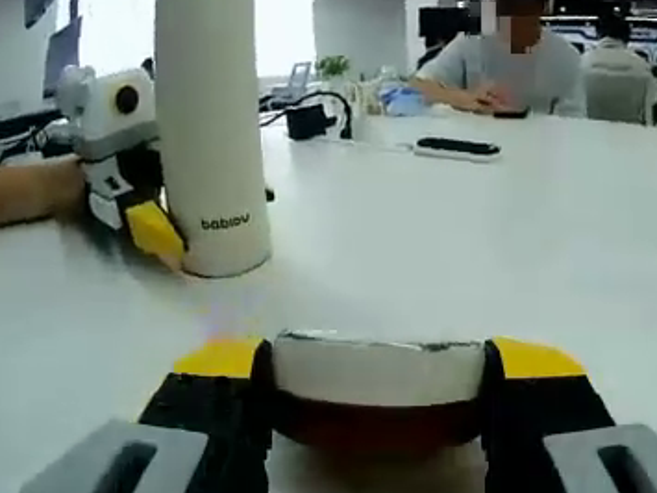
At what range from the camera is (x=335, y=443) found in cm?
9.1

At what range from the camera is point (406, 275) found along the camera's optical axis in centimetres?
22.4

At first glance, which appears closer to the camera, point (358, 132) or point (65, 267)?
point (65, 267)

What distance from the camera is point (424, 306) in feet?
0.636

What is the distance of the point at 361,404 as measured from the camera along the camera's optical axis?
8.6cm

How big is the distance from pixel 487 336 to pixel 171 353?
14.4 cm

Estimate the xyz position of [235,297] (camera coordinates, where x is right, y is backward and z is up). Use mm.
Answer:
(-52, -214, -30)

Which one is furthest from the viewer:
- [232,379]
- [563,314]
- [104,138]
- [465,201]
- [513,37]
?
[513,37]

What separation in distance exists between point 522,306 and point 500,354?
0.098 meters

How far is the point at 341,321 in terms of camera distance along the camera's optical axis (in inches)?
7.45

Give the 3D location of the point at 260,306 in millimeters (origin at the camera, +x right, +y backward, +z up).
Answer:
(-36, -205, -33)

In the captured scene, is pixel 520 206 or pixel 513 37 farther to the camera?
pixel 513 37

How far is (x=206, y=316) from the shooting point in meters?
0.197

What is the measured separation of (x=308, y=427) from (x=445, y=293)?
0.131 meters

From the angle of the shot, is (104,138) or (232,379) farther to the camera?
(104,138)

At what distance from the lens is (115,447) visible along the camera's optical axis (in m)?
0.062

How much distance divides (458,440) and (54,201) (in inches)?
15.39

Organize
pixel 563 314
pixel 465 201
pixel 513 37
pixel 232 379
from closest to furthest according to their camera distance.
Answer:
pixel 232 379 < pixel 563 314 < pixel 465 201 < pixel 513 37

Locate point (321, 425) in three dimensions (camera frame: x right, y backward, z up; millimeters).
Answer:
(-3, -90, -45)

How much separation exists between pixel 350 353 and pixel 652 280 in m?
0.199

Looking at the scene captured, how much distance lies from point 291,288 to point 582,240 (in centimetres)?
20.0

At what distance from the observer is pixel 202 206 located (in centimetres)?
21.7

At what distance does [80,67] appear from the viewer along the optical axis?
254 millimetres
